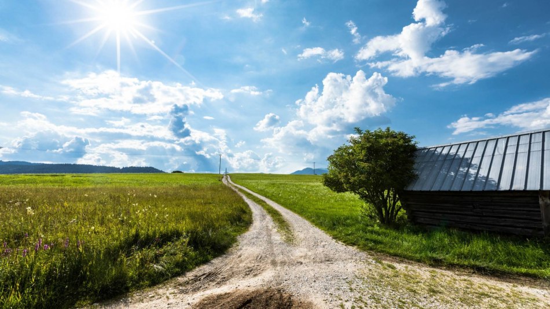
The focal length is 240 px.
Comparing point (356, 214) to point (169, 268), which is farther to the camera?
point (356, 214)

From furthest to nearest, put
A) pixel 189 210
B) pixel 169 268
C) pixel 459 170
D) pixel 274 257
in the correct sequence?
1. pixel 189 210
2. pixel 459 170
3. pixel 274 257
4. pixel 169 268

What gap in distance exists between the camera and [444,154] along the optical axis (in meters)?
13.6

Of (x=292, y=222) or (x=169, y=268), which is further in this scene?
(x=292, y=222)

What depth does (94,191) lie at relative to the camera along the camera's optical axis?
84.2 ft

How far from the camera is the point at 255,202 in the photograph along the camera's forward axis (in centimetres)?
2584

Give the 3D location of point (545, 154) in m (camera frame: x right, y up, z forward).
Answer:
(11.40, -0.01, 9.98)

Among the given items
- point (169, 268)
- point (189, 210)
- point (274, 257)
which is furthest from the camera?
point (189, 210)

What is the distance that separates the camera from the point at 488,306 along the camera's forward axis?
5.75 metres

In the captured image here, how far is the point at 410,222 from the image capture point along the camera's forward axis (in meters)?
13.9

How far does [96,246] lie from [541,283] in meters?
13.7

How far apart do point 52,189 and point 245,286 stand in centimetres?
3360

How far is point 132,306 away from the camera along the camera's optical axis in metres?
5.70

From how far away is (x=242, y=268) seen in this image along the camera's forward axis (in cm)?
820

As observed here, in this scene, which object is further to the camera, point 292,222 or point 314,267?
point 292,222

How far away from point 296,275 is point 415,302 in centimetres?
320

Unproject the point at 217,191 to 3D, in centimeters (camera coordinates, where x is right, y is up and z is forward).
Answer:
(-795, -512, 3300)

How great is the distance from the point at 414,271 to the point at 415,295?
189 cm

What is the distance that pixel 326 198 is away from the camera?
29.2m

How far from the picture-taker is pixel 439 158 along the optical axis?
13.5 m

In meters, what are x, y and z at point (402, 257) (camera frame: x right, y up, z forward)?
(4.91, -3.97, 9.16)

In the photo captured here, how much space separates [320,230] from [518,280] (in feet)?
26.1

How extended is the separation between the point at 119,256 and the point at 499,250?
1340cm
